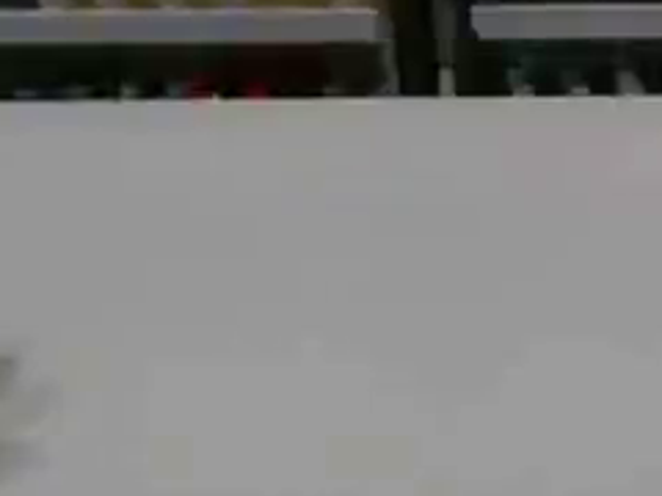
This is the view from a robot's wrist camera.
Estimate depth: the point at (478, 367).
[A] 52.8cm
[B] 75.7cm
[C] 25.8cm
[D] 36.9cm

D

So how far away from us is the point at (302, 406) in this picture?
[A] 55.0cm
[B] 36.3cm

B

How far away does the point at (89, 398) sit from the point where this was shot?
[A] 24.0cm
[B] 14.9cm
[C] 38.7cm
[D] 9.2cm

C

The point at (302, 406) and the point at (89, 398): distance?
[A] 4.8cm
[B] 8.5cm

B

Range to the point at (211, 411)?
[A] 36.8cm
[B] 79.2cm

A

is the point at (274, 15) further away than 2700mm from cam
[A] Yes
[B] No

B

